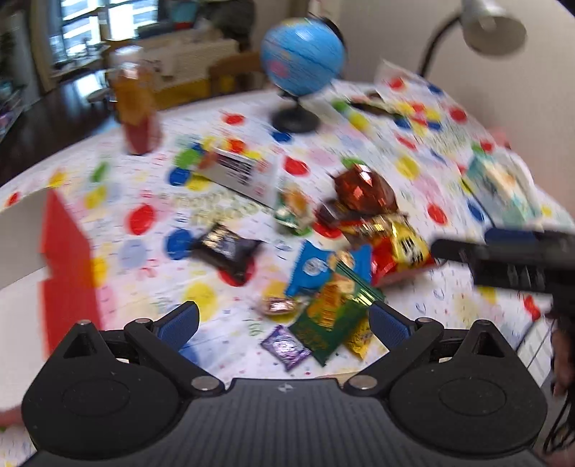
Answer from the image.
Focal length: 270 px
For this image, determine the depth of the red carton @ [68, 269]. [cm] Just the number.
19.8

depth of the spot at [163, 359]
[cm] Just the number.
6.8

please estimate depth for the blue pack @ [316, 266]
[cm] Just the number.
26.4

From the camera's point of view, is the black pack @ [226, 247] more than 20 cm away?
yes

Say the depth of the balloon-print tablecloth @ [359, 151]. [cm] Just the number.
44.7

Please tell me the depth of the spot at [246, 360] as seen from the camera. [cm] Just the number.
23.3

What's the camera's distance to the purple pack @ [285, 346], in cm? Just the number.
24.3

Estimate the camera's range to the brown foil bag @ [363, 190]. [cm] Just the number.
31.7

